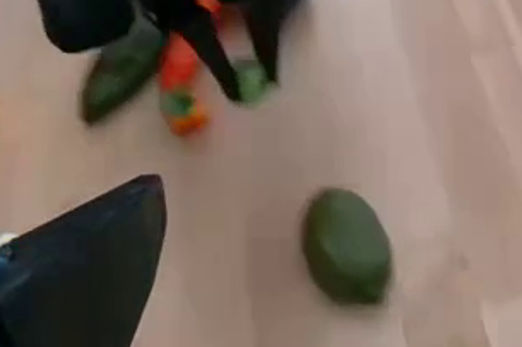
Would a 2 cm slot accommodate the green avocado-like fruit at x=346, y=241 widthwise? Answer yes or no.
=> no
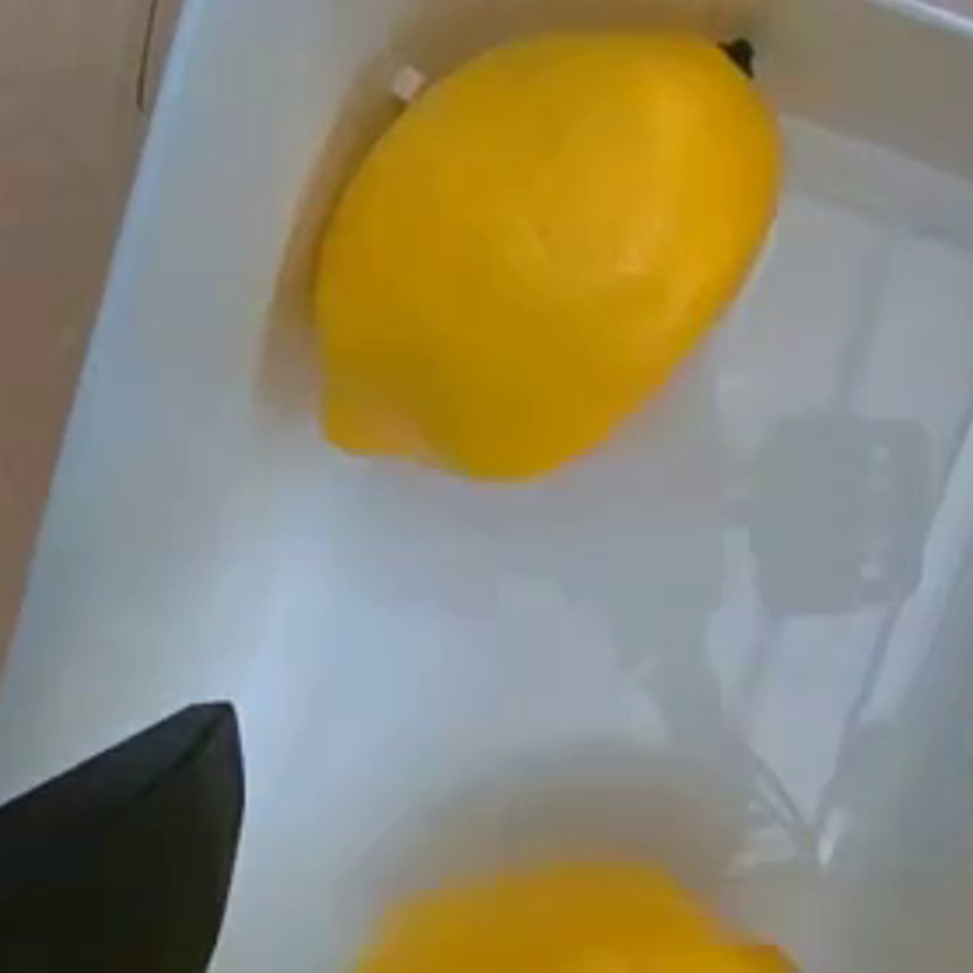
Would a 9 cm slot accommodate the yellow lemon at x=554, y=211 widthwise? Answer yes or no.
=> yes
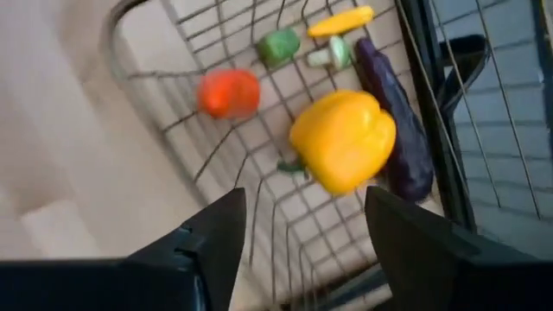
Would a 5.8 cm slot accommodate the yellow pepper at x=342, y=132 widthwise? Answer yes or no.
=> no
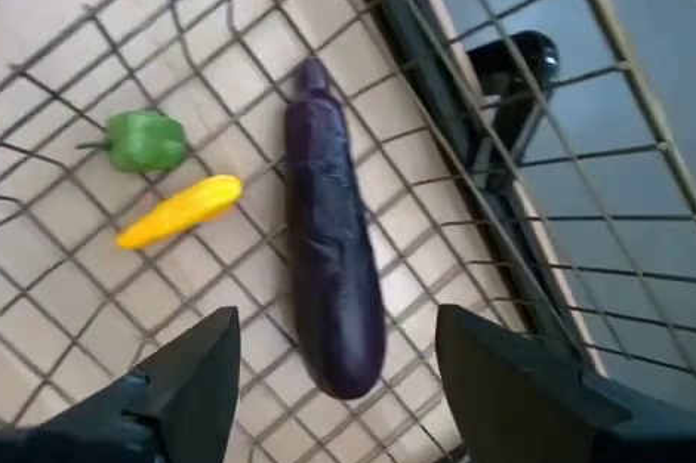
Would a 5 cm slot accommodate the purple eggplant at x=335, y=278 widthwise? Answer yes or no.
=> yes
